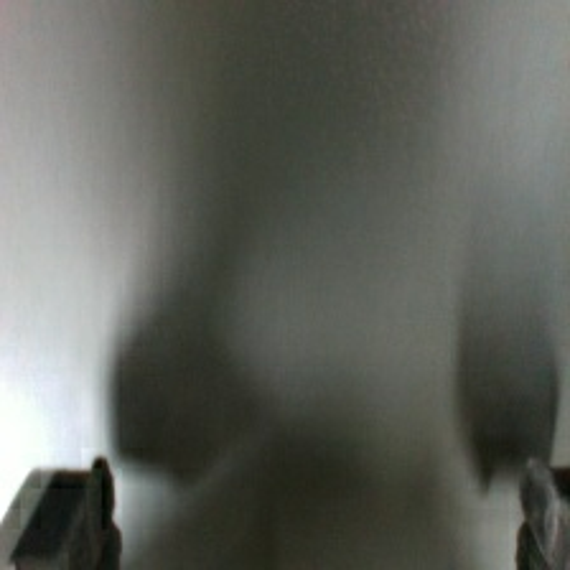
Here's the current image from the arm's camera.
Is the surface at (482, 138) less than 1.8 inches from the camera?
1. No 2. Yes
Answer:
1
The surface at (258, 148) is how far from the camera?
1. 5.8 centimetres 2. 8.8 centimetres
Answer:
2
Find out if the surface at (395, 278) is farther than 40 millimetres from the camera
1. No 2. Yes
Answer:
2
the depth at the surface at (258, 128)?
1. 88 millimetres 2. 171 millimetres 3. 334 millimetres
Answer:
1
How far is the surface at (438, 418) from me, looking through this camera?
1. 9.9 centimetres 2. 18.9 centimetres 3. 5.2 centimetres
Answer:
1
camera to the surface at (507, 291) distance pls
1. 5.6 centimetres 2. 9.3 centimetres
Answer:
2
